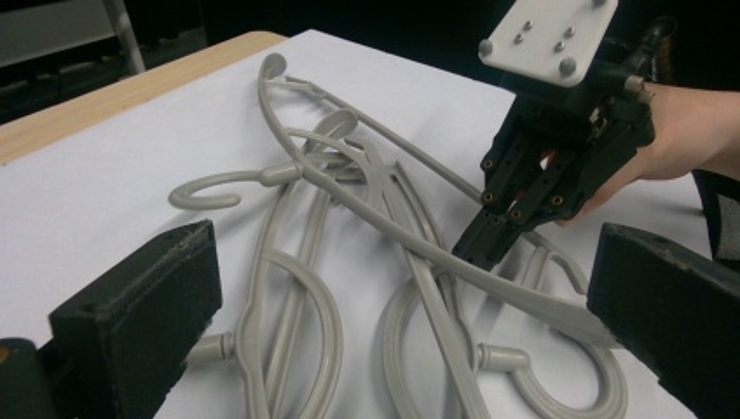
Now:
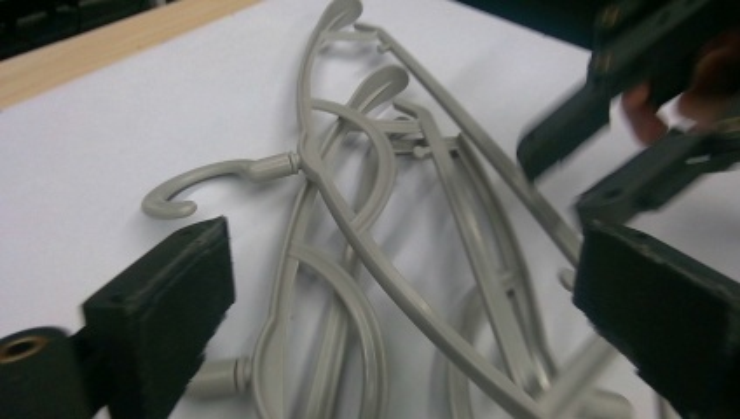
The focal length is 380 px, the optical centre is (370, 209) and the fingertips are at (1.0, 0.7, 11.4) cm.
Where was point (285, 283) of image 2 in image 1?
[259, 278]
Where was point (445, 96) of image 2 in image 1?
[389, 132]
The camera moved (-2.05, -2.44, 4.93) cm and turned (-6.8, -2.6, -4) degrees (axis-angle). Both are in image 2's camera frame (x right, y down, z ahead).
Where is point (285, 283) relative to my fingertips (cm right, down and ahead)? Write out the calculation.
Match in image 1: (259, 278)
Lens distortion: small
Corrected for the turn = (259, 278) rotated by (6.8, 2.6, 4) degrees = (276, 225)
Disparity in y = 225 − 283 = -58 px
Pixels from centre = 225 − 209 = 16 px
Depth = (focal length × move down − pixels from centre × move ahead) ÷ disparity = (380 × (-2.44) − 16 × 4.93) ÷ (-58) = (-927.2 − 78.88) ÷ (-58) = -1006.08 ÷ (-58) = 17.3 cm
Right of the camera = (x − centre x) × depth ÷ focal length = (285 − 370) × 17.3 ÷ 380 = -3.9 cm
Down from the camera = (y − centre y) × depth ÷ focal length = (283 − 209) × 17.3 ÷ 380 = 3.4 cm
From the fingertips = (right, down, depth) − fingertips = (-3.9, 3.4, 17.3) − (1.0, 0.7, 11.4) = (-4.9, 2.7, 5.9) cm
Between the fingers? no
